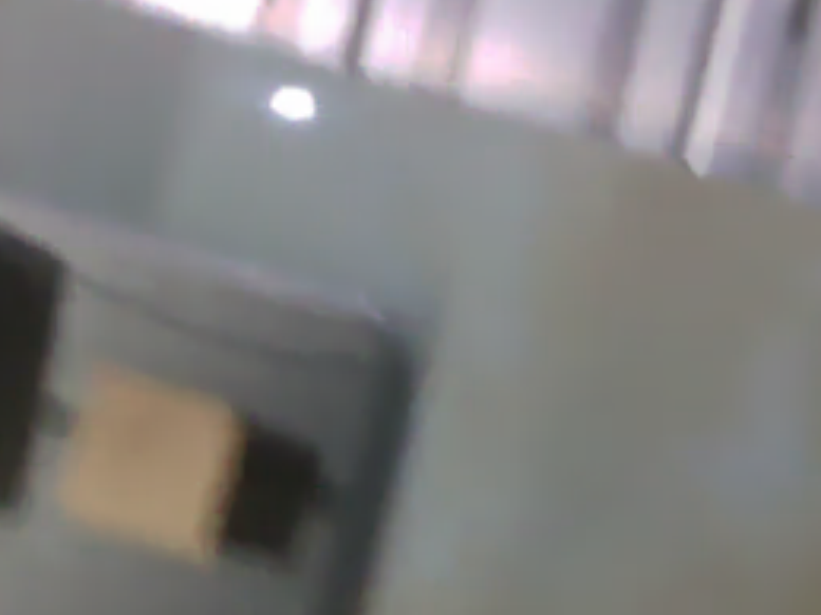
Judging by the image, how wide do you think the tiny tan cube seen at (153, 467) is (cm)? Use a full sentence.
Edge to edge, the tiny tan cube seen at (153, 467) spans 3.5 cm.
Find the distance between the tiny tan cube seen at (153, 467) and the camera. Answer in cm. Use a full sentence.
The tiny tan cube seen at (153, 467) lies at roughly 28.2 cm from the camera.
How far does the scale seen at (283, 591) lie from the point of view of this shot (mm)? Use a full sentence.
Relative to the camera, the scale seen at (283, 591) sits at a depth of 319 mm.
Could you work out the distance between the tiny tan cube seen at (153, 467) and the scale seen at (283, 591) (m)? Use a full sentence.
From the tiny tan cube seen at (153, 467) to the scale seen at (283, 591) it is 0.054 m.
